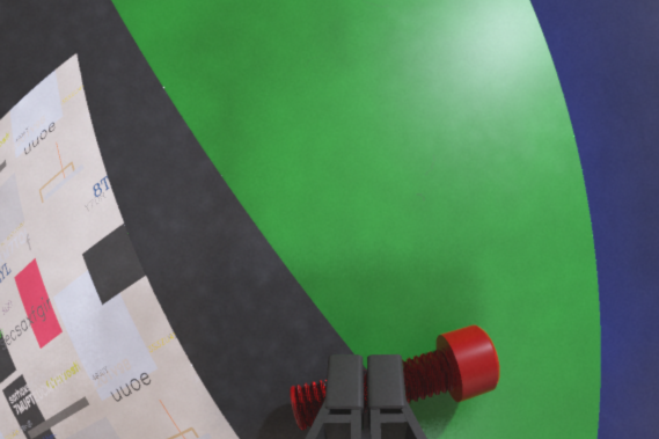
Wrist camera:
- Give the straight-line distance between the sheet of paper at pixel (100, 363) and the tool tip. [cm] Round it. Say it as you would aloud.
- Eleven centimetres.
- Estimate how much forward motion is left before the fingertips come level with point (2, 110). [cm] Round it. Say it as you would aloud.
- Seven centimetres.
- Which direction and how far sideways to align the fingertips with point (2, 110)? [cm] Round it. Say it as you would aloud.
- Nineteen centimetres to the left.
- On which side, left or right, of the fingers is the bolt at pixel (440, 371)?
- Right.
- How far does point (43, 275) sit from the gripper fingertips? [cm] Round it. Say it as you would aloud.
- Fourteen centimetres.
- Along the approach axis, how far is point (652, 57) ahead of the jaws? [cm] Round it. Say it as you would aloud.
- Twenty-seven centimetres.
